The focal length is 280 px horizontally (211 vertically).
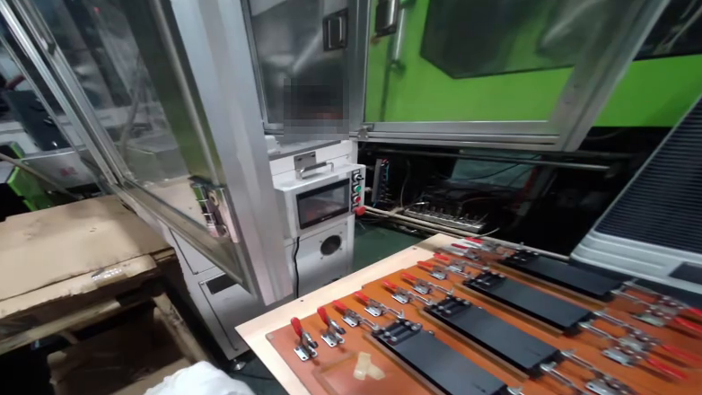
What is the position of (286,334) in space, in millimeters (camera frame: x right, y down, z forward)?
(-124, 384, 534)

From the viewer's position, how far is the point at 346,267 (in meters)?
1.21

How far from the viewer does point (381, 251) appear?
2.01m

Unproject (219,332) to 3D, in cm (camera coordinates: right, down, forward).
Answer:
(-43.4, 61.5, 81.1)

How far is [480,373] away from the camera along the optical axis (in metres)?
0.49

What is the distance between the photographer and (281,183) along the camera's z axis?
2.551 feet

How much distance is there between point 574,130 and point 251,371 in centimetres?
129.5

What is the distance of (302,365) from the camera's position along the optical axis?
0.47 m

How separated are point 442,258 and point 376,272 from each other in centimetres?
19.5

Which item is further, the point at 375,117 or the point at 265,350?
the point at 375,117

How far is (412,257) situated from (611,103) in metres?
1.07

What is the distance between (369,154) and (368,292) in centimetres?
159.2

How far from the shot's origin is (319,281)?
3.561ft

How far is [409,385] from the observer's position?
0.46 meters

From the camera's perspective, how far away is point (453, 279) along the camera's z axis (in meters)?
0.80

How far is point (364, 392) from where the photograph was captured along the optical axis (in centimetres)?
43.7

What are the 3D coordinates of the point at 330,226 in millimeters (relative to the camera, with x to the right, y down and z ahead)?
(-70, 140, 1060)

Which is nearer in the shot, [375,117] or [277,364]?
[277,364]

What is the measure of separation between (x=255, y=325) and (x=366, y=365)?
0.842ft

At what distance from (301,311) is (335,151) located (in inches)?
23.60
